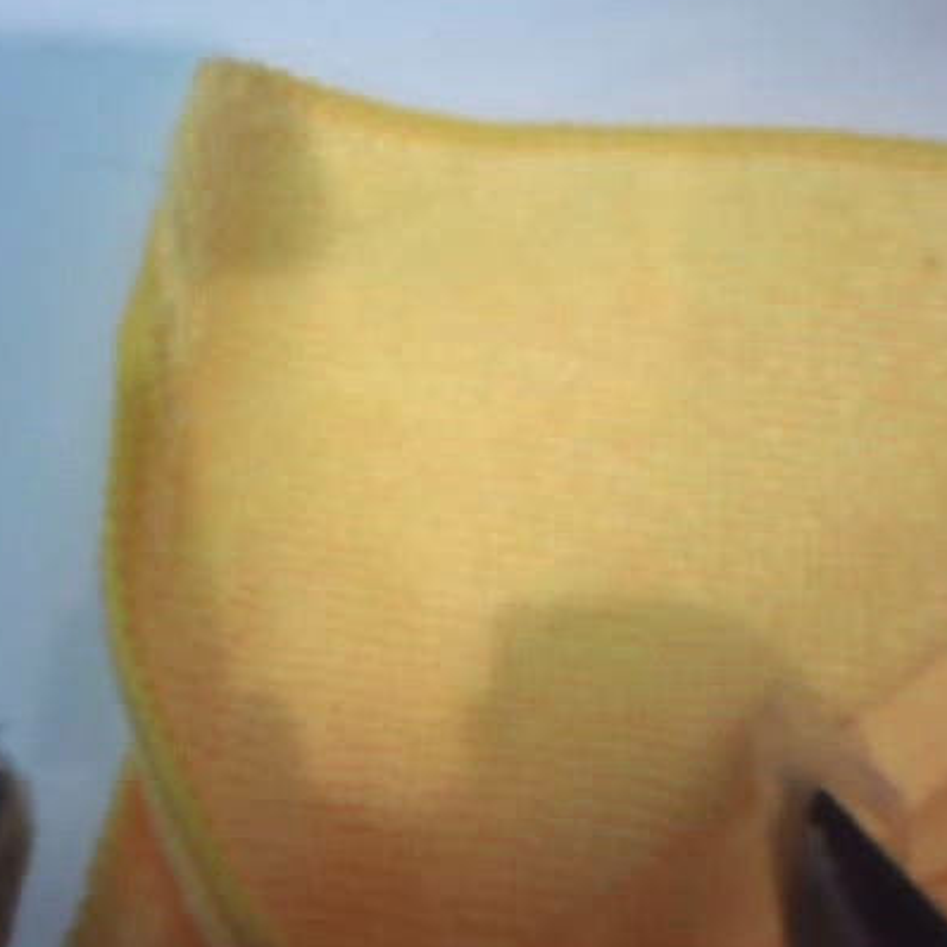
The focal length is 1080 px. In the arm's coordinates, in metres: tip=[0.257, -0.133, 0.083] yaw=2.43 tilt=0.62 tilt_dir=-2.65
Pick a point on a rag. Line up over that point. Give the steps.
Rag: pixel (672, 477)
Going straight down, the gripper lands at: (353, 733)
Offset right in the picture ≈ 0.037 m
Offset up in the picture ≈ 0.029 m
Picture right, in the arm's axes = (cos(yaw), sin(yaw)) = (cos(2.43), sin(2.43)) = (-0.757, 0.653)
Picture up, in the arm's axes = (-sin(yaw), cos(yaw)) = (-0.653, -0.757)
Move = offset right × picture right + offset up × picture up = 0.037 × (-0.757, 0.653) + 0.029 × (-0.653, -0.757) = (-0.047, 0.002) m
Target = tip + move = (0.257, -0.133) + (-0.047, 0.002) = (0.210, -0.131) m
Length of the move = √((-0.047)² + 0.002²) = 0.047 m
Lined up already (within 0.02 m)? 0.047 ≥ 0.02, so no
